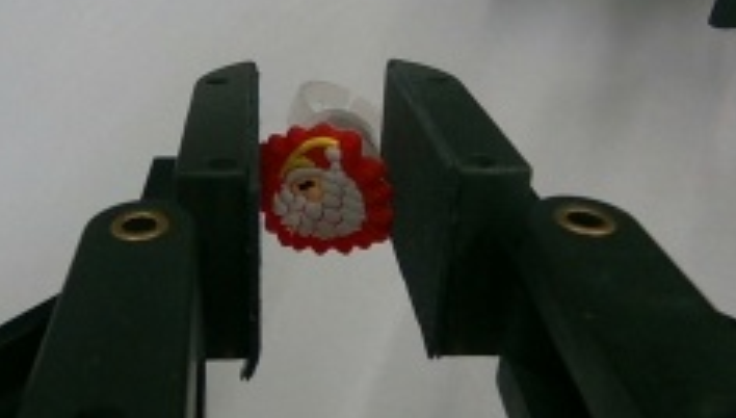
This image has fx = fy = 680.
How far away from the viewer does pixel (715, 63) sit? Close to 259 mm.
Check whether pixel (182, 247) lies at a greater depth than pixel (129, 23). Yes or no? no
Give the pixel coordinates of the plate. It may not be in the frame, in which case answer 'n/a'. n/a
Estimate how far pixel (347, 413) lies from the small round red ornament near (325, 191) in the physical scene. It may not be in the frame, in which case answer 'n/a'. 90 mm
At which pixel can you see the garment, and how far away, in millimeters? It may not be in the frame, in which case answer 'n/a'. n/a
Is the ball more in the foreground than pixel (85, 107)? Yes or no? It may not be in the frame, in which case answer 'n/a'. n/a
